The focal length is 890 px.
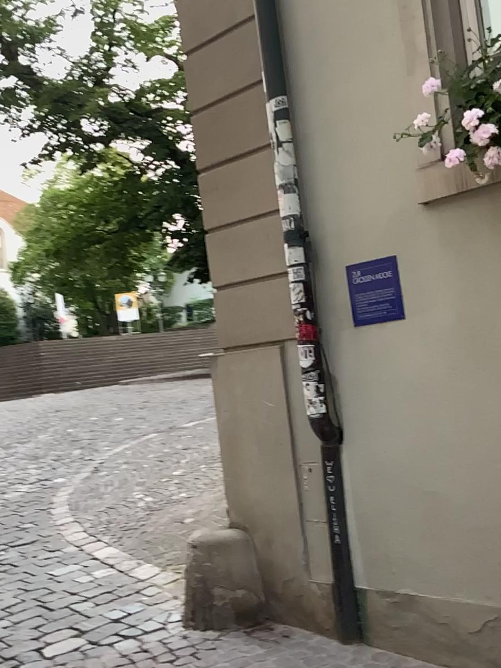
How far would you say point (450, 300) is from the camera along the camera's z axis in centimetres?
368

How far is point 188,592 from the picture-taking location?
4476mm

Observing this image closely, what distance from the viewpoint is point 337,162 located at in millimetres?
4058

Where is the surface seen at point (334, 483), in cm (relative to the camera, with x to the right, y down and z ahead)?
(39, 70, 417)

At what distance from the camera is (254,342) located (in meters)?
4.47

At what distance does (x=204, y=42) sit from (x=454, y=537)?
2762 mm

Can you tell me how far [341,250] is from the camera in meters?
4.08

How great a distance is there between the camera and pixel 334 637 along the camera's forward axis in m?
4.14

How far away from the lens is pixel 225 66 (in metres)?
4.45

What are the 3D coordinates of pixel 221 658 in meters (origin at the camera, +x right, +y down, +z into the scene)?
(-0.13, 1.47, 4.02)

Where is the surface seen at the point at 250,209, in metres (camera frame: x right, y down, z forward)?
(0.00, -0.62, 4.40)

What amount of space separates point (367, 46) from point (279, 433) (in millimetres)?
1839

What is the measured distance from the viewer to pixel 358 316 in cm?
402

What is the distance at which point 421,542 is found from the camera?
3.85 meters
